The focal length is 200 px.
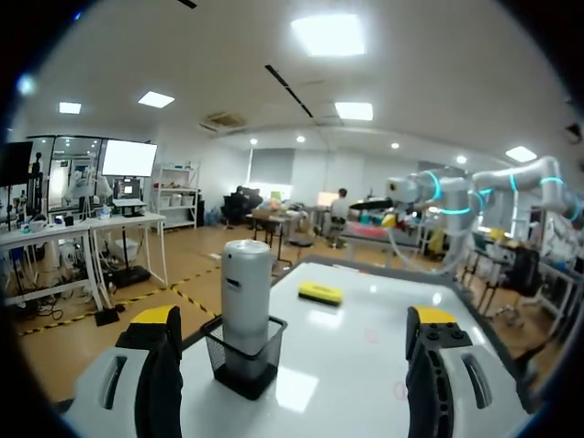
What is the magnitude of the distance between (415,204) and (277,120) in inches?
156.97

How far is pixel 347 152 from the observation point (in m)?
4.953

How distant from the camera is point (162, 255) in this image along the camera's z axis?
5.173ft

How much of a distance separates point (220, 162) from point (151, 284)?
445.7 cm

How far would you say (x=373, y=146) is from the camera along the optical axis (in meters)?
4.260

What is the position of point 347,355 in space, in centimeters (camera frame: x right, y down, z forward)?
(9.4, 23.3, 26.2)

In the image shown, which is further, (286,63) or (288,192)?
(288,192)

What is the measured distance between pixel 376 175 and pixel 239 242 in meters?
5.297

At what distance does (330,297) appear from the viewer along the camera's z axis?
43.6 centimetres

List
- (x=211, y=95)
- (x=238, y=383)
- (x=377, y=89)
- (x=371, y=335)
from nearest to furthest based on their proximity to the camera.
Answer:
(x=238, y=383)
(x=371, y=335)
(x=377, y=89)
(x=211, y=95)

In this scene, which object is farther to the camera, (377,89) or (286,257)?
(286,257)

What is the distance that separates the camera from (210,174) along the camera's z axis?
514.5 centimetres

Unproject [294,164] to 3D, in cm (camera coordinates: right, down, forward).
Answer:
(6.1, -153.3, 536.3)

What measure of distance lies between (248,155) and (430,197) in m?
6.230

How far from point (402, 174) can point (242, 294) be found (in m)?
5.507

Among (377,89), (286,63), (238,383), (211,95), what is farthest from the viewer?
(211,95)

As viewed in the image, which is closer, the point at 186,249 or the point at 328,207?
the point at 186,249

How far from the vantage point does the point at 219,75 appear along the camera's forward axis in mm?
2049

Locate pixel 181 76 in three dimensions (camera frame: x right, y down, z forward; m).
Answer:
(-1.596, -2.058, 1.889)

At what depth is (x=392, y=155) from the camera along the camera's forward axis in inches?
182.20

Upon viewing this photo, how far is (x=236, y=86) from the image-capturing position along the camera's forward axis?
2398 millimetres

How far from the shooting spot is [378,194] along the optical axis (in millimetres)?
4809

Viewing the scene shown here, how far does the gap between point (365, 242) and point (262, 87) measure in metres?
2.620
